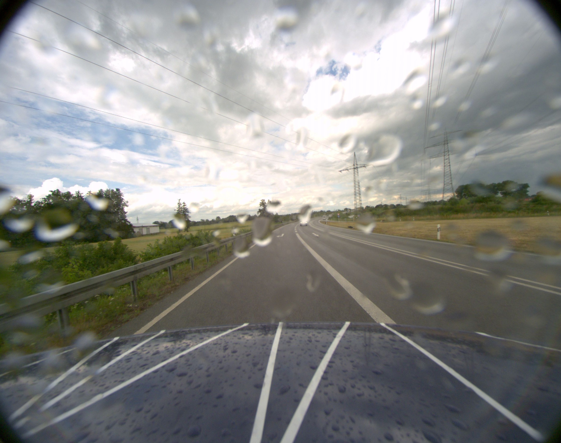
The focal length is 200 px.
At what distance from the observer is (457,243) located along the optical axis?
11582 mm

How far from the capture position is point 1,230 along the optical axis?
251 feet

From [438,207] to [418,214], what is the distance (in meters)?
5.93

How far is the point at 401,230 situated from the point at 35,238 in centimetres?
12622

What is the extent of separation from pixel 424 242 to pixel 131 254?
15585mm

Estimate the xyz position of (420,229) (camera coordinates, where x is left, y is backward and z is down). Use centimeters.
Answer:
(-1595, -2261, 68)

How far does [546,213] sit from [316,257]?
66.1 meters

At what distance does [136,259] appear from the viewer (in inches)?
311

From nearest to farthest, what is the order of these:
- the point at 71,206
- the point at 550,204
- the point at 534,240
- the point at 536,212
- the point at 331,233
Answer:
the point at 534,240 → the point at 331,233 → the point at 536,212 → the point at 550,204 → the point at 71,206

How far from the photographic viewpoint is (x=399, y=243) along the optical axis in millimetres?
12825

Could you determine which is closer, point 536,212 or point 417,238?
point 417,238

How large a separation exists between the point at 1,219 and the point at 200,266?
127903 mm

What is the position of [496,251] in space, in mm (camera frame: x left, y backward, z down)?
(-9608, -8803, 1263)

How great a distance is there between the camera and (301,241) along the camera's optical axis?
15.5m

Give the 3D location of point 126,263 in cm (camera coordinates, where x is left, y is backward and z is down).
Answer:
(586, -742, 150)

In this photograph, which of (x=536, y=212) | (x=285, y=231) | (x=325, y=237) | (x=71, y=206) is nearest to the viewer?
(x=325, y=237)

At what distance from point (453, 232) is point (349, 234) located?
28.5ft

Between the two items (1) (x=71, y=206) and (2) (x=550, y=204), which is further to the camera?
(1) (x=71, y=206)

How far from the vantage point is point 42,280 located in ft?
17.8

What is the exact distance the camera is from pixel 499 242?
37.7ft

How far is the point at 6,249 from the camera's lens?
2960 inches

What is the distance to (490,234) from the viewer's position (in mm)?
15244

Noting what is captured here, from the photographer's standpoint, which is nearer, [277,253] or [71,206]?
[277,253]
